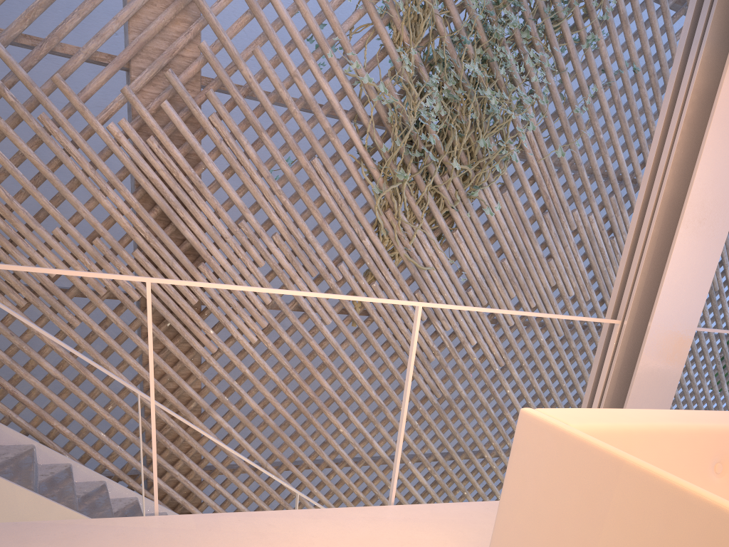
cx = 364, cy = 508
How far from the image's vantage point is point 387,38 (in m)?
2.31

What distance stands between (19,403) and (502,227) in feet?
7.66

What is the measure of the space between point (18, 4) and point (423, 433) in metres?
2.97

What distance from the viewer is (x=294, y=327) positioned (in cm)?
269

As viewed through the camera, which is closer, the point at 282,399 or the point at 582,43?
the point at 582,43

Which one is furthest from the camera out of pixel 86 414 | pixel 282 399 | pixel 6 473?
pixel 282 399

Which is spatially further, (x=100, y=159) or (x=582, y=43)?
(x=582, y=43)

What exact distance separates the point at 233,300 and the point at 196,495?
921mm

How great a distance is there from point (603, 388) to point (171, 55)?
1925 mm

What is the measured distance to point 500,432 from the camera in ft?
11.3

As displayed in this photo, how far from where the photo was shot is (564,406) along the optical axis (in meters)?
3.66

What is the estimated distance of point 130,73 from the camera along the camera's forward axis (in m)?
2.08

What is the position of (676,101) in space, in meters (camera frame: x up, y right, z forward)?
(0.91, 0.70, 1.31)

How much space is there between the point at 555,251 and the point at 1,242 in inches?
99.4

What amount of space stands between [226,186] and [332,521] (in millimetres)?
1645

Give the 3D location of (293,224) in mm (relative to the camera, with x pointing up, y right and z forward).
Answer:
(1188, -296, 2447)

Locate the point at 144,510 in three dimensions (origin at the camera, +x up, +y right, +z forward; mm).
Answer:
(-4, -775, 2060)

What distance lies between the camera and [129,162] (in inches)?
83.1

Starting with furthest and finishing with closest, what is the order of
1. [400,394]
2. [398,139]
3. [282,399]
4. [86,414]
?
[400,394] → [282,399] → [86,414] → [398,139]

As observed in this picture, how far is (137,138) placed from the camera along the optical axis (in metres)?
2.09

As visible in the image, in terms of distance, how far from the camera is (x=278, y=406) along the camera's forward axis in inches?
108

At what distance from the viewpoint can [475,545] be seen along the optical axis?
52.1 inches

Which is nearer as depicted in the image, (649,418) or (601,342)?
(649,418)
